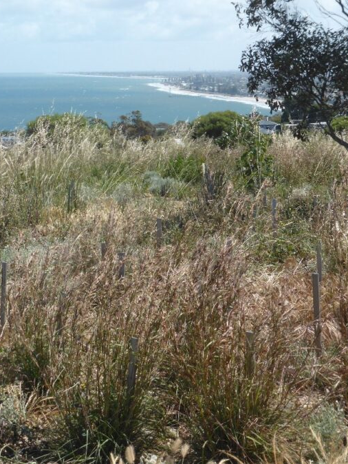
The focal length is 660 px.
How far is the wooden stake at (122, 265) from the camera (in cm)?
352.5
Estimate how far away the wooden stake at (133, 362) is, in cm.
306.2
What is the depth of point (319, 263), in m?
4.29
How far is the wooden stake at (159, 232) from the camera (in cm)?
527.3
